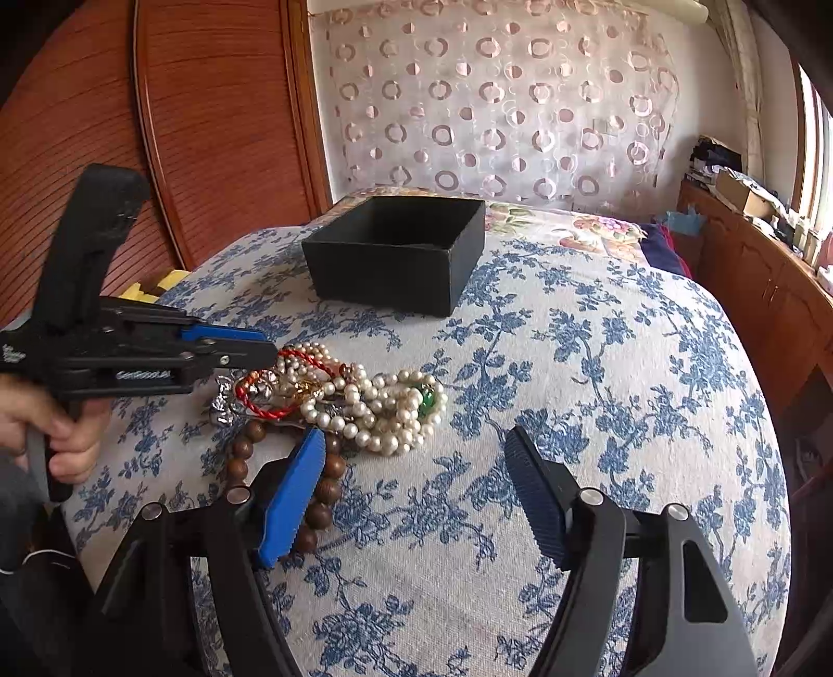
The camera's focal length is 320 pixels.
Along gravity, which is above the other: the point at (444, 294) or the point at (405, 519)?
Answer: the point at (444, 294)
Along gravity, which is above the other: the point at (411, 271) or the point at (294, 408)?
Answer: the point at (411, 271)
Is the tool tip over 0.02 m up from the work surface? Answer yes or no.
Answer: yes
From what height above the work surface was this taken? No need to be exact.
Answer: 0.15 m
